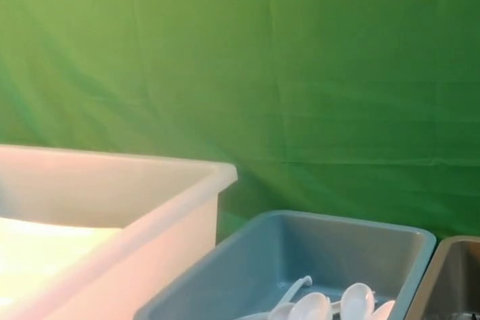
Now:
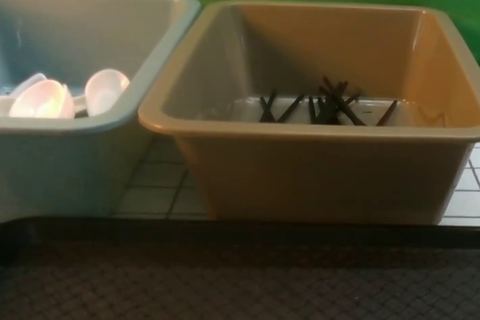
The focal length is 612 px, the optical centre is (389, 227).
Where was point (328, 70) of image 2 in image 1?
out of view
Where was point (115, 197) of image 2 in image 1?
out of view
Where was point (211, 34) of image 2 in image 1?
[443, 273]
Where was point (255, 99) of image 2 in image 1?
[468, 315]
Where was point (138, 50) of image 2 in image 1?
[382, 268]
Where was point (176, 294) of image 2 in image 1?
out of view
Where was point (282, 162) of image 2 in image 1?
out of view
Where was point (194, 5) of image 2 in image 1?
[431, 239]
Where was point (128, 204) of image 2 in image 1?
out of view
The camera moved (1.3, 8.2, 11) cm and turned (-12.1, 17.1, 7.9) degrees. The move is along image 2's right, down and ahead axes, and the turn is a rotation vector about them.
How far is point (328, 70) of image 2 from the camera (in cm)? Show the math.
In image 1: out of view, so can't triangulate
Estimated depth ≈ 63.6 cm
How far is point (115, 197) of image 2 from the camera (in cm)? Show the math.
In image 1: out of view, so can't triangulate
Estimated depth ≈ 43.7 cm
